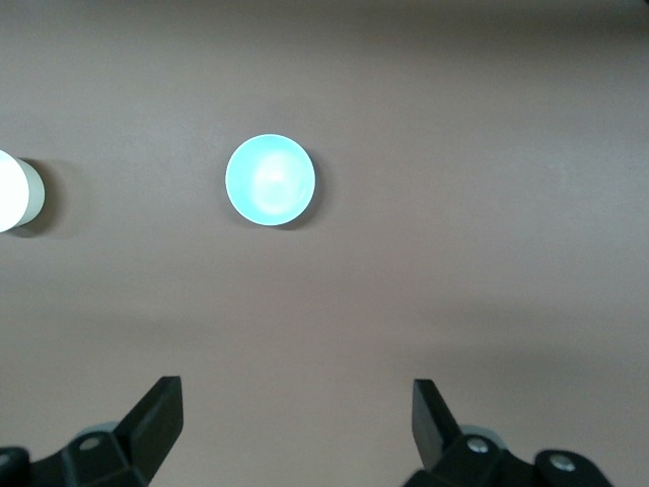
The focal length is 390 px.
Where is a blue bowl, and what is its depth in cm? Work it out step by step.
Pixel: (269, 172)
Opposite edges: (238, 147), (302, 211)
Span in pixels = √((302 − 238)² + (211 − 147)²) = 91 px
Real span ≈ 12.2 cm
Depth = focal length × real span ÷ span in pixels = 390 × 12.2 ÷ 91 = 52.3 cm
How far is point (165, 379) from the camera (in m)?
0.144
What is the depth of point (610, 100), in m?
0.530
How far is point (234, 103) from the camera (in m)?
0.559
